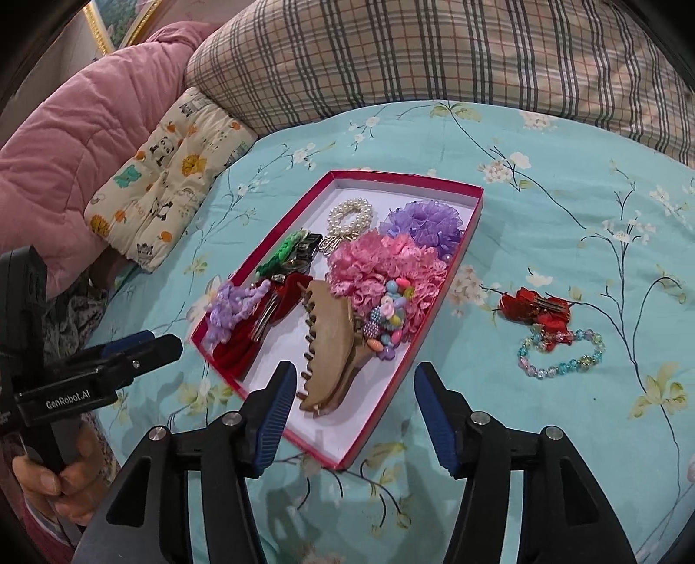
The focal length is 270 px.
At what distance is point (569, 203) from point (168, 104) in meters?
0.82

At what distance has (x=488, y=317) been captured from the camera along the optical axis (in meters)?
0.20

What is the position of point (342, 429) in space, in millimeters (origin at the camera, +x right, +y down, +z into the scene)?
(-7, 97, 181)

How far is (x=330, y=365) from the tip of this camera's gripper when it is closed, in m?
0.06

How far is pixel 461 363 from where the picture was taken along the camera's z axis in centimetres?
18.4

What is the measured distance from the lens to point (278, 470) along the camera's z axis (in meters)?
0.17

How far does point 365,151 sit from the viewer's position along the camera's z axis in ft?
1.17

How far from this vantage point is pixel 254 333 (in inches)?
9.33

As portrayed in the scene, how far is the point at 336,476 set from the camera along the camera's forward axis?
0.516ft

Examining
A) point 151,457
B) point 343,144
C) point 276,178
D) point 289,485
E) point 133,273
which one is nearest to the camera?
point 151,457

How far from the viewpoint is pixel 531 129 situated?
0.865ft

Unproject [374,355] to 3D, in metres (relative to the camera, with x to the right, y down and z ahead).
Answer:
(0.017, 0.046, 0.208)

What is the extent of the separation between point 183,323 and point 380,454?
0.969 feet

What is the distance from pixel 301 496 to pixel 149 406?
0.750ft

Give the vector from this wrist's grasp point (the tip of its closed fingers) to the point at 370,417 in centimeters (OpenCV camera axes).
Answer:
(1.0, 3.9, 2.7)

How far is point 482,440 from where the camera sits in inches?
2.54

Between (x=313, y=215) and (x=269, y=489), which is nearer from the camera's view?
(x=269, y=489)

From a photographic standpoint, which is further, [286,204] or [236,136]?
[236,136]

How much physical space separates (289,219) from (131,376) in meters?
0.25

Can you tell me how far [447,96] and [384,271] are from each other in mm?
369

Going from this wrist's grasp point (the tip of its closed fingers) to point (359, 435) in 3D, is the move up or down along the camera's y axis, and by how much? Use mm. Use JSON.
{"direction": "down", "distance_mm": 50}

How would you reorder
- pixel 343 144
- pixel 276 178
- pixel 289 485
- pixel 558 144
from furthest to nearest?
pixel 276 178
pixel 343 144
pixel 558 144
pixel 289 485

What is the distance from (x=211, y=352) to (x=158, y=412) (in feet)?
0.35

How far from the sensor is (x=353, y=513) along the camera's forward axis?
0.449ft

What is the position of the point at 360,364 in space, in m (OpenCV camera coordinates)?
(0.006, 0.051, 0.202)

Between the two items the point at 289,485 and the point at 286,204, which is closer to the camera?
the point at 289,485

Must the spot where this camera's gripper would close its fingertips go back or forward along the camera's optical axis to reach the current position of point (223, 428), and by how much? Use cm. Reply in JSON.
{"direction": "back", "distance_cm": 6.0}
